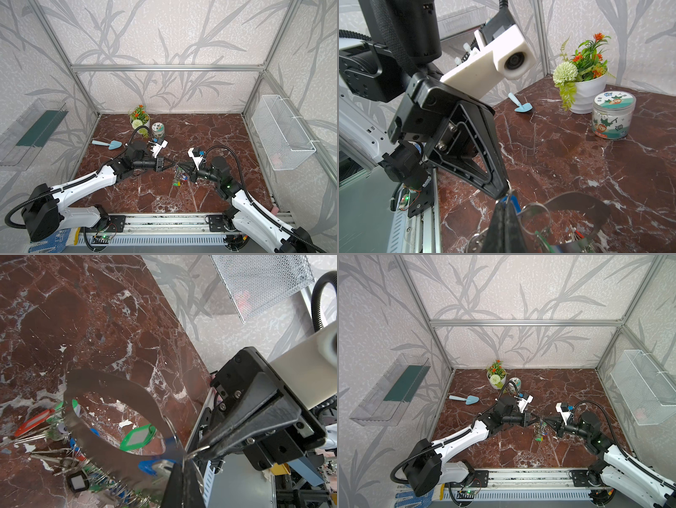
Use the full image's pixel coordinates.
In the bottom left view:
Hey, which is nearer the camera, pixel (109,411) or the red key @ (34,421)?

the red key @ (34,421)

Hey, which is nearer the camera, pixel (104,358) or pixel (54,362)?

pixel (54,362)

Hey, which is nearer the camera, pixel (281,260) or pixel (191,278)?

pixel (281,260)

